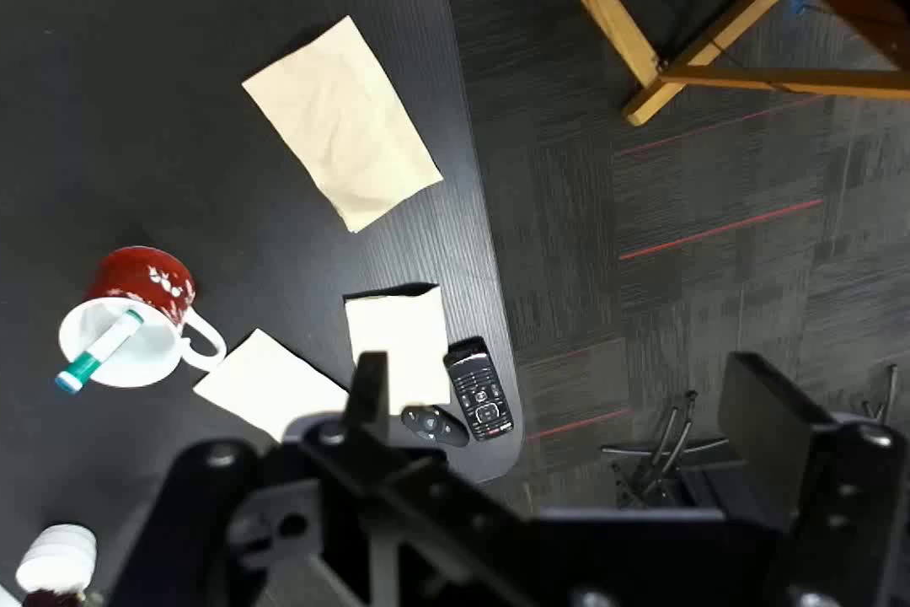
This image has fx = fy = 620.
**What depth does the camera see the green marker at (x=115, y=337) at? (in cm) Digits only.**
54.3

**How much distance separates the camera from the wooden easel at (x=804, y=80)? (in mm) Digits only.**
1168

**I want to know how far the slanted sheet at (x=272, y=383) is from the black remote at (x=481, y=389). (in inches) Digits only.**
9.6

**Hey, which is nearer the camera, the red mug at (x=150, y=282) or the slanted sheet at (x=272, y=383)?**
red mug

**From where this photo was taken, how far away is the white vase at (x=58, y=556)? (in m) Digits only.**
0.707

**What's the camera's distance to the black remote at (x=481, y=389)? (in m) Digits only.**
0.741

